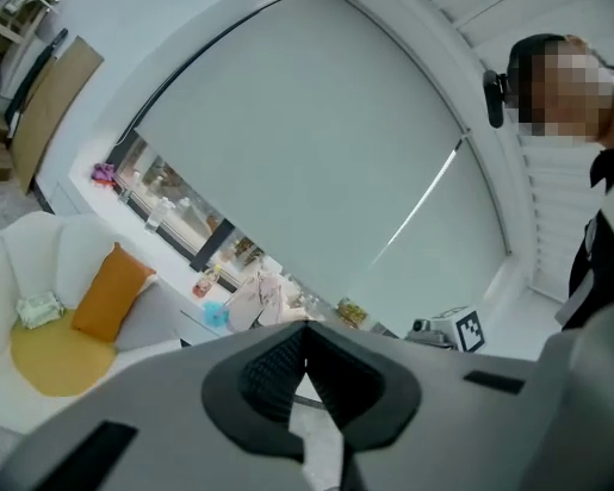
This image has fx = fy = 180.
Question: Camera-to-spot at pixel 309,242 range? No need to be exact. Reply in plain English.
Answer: 104 cm.

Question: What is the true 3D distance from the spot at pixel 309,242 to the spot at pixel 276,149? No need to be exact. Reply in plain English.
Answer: Close to 56 cm.

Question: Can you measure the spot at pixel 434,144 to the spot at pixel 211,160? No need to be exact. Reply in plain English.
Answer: Straight line: 152 cm.

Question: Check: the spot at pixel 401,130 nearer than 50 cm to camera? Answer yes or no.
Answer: No

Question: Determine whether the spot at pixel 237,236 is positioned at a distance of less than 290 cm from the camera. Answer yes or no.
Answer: Yes

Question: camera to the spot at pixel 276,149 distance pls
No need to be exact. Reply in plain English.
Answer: Roughly 91 cm.

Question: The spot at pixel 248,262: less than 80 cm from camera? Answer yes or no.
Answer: No

